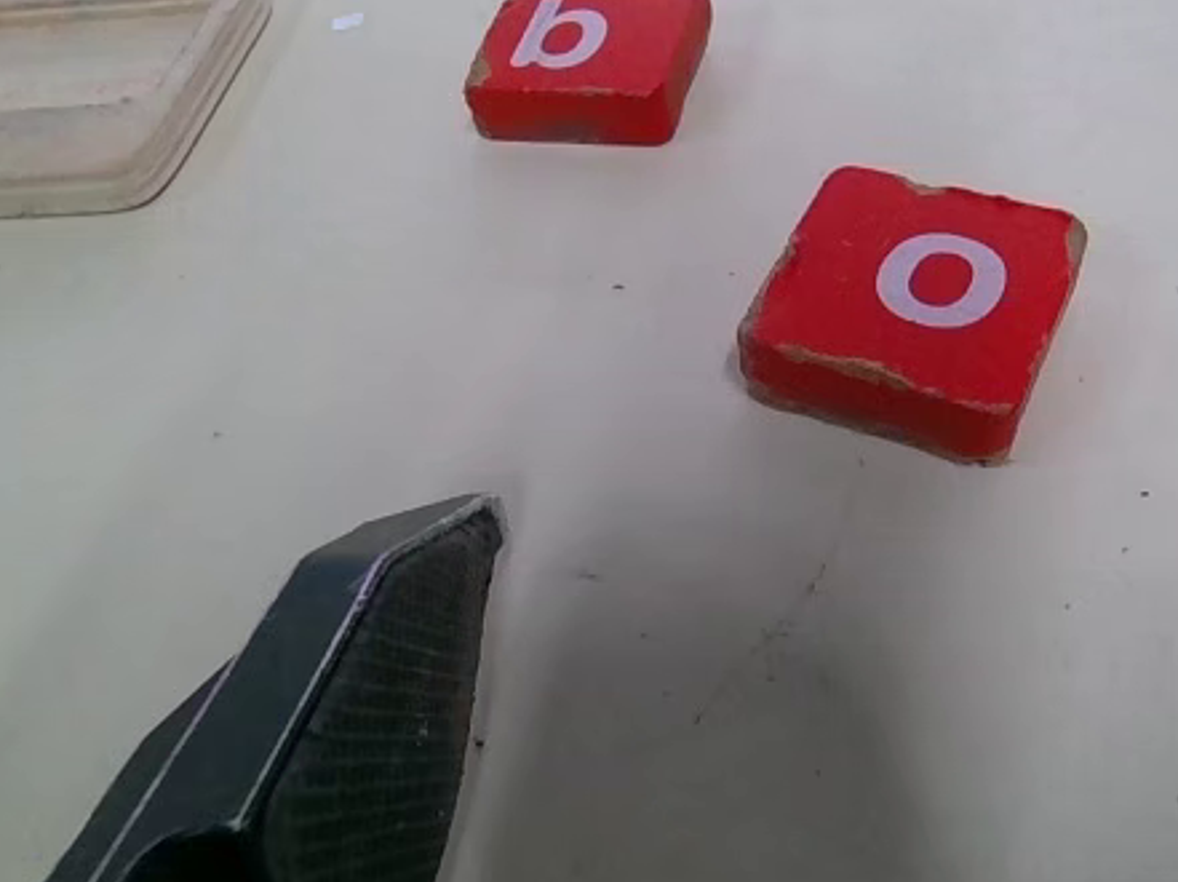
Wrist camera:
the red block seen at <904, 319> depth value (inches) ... 4.3
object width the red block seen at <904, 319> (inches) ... 1.2
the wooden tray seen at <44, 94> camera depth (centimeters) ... 17.1
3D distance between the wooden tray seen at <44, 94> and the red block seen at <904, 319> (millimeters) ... 149
